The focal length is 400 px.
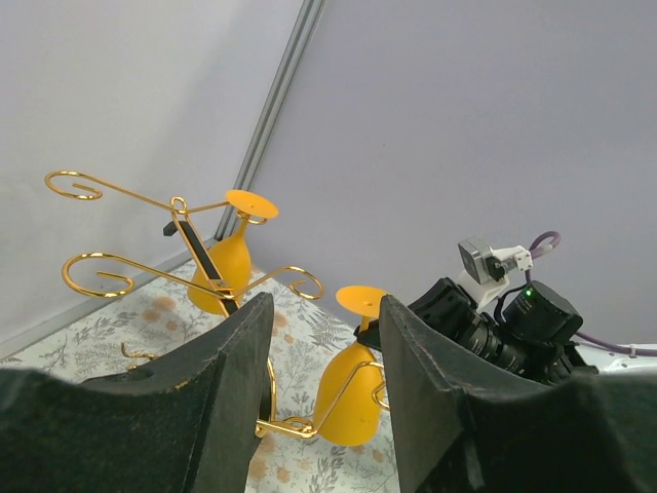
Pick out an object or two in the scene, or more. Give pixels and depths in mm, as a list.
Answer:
- rack [196,252]: 405 mm

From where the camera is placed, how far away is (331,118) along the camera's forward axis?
2.775 feet

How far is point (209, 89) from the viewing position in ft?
2.14

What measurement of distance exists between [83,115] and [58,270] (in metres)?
0.23

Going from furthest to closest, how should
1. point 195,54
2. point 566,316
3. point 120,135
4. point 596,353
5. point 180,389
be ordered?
1. point 195,54
2. point 120,135
3. point 596,353
4. point 566,316
5. point 180,389

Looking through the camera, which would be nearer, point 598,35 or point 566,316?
point 566,316

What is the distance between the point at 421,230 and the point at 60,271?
0.66 metres

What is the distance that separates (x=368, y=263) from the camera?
927mm

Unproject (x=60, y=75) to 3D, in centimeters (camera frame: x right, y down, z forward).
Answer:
(-28.0, -18.3, 40.7)

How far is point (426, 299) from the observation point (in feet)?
1.50

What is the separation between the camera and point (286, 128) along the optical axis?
883mm

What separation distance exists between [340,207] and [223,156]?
27.5cm

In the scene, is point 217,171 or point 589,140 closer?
point 589,140

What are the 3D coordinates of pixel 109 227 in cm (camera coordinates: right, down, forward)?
(-34.1, -3.8, 60.9)

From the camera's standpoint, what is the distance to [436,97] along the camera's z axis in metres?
0.77

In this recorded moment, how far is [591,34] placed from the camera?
0.66 metres

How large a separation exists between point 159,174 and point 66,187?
0.570 feet

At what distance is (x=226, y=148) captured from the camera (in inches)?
31.84
